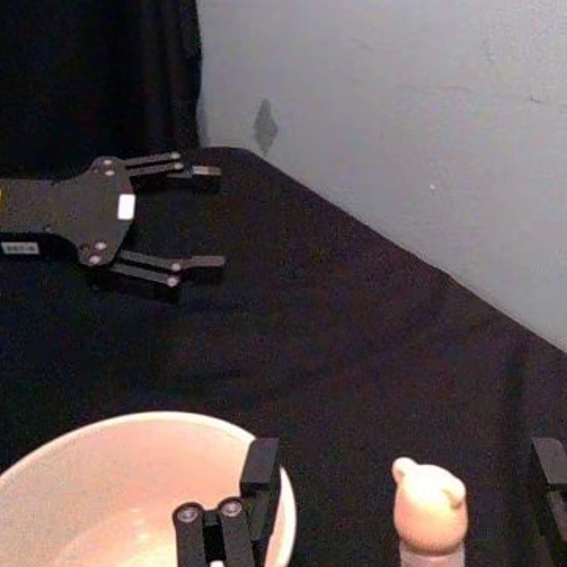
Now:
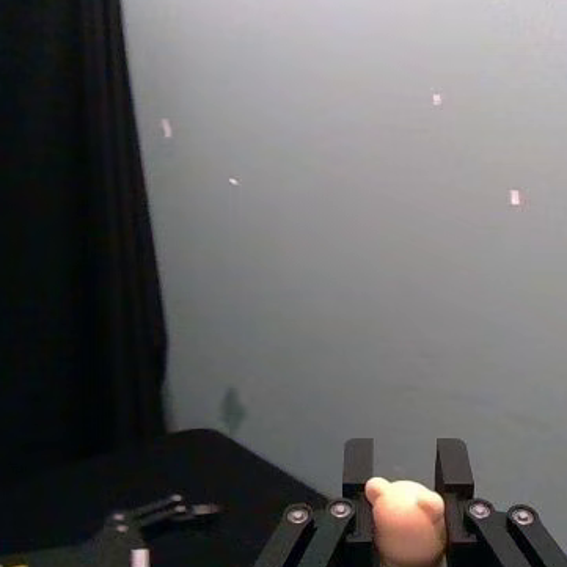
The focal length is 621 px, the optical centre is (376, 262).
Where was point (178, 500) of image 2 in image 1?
[176, 158]
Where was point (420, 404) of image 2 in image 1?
[467, 108]
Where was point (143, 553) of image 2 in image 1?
[130, 198]
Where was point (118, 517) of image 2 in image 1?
[106, 163]
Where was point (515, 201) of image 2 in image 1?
out of view
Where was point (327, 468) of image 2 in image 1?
[358, 187]
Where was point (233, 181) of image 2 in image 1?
out of view
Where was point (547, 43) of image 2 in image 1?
out of view
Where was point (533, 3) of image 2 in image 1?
out of view
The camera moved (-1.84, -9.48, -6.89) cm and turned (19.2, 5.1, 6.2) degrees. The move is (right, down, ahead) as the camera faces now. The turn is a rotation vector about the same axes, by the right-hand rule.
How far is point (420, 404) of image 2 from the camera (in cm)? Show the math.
In image 1: (467, 108)
Lens distortion: small
With the camera's turn undone = (467, 108) rotated by (-19.2, -5.1, -6.2) degrees = (404, 314)
Parallax in y = 314 − 404 = -90 px
Pixels from centre = 314 − 262 = 52 px
Depth = (focal length × move down − pixels from centre × move ahead) / parallax = (621 × (-9.48) − 52 × (-6.89)) / (-90) = (-5887.08 − (-358.28)) / (-90) = -5528.8 / (-90) = 61.4 cm
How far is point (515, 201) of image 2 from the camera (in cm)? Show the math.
In image 1: out of view, so can't triangulate
Depth by eye ≈ 49.3 cm
